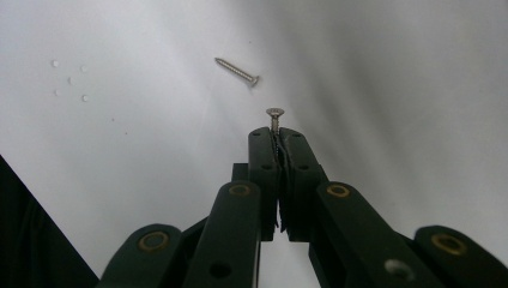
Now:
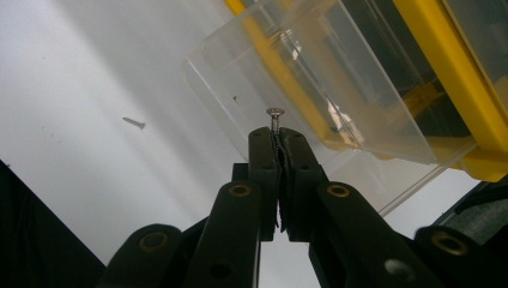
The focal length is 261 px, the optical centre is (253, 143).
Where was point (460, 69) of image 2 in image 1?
out of view
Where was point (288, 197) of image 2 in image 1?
on the gripper
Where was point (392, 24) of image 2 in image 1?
out of view
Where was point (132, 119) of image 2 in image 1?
[234, 66]
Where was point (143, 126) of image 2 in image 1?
[255, 85]
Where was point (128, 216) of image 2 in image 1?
hidden
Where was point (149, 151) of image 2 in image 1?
hidden
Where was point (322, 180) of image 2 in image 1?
on the gripper
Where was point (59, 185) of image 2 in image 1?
[77, 184]
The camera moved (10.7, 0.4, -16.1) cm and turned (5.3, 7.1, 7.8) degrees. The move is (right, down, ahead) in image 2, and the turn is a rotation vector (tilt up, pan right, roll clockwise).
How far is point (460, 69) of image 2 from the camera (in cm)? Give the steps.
Same point in image 1: out of view, so can't triangulate
Depth ≈ 11.2 cm
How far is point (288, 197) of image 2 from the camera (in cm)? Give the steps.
Same point in image 1: it moves with the camera, so can't triangulate
Depth ≈ 8.6 cm
